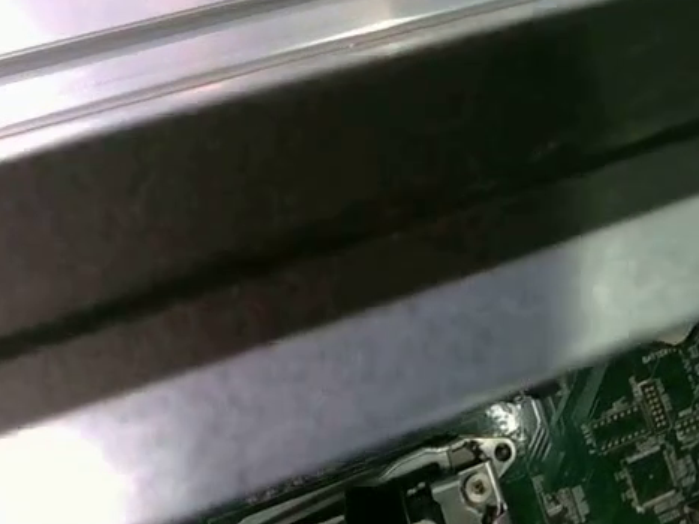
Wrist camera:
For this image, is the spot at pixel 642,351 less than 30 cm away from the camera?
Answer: yes
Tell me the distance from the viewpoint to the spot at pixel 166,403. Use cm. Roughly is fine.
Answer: 3 cm
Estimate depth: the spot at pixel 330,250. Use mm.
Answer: 29 mm
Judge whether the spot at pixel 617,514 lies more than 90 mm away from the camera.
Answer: yes
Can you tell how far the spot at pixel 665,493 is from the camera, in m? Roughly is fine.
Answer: 0.19 m
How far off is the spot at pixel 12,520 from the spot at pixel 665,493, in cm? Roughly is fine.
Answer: 21 cm
